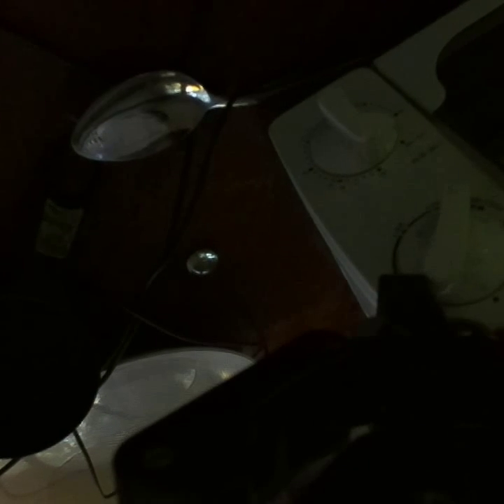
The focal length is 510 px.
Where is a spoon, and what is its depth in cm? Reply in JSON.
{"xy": [151, 109], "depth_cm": 22.1}
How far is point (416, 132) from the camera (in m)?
0.217
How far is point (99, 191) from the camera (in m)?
0.262
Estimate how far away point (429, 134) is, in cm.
21.5
